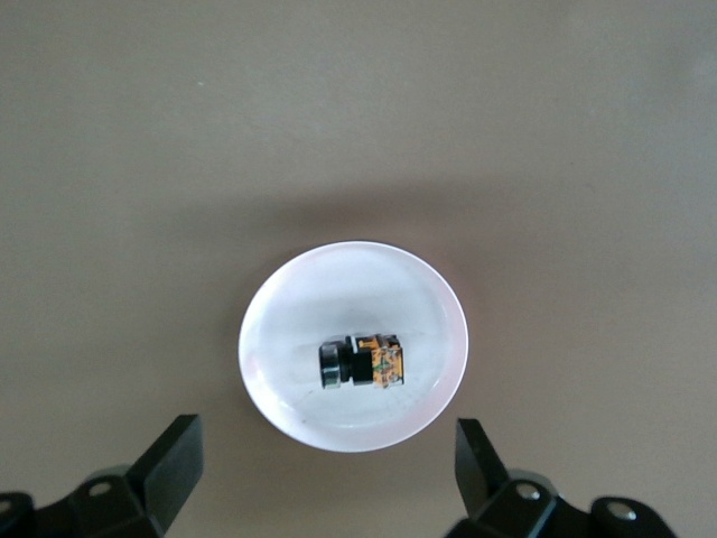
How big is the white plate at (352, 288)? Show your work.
Physical size ≈ 18.3 cm
Edges: (239, 346), (467, 346)
Size in pixels = 467 − 239 = 228 px
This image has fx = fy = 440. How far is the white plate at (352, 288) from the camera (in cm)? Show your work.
Depth = focal length × physical size ÷ size in pixels = 440 × 18.3 ÷ 228 = 35.3 cm
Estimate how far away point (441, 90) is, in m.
0.323
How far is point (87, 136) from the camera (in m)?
0.312
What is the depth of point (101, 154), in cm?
31.6
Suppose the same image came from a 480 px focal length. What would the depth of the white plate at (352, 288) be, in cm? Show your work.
Depth = focal length × physical size ÷ size in pixels = 480 × 18.3 ÷ 228 = 38.5 cm
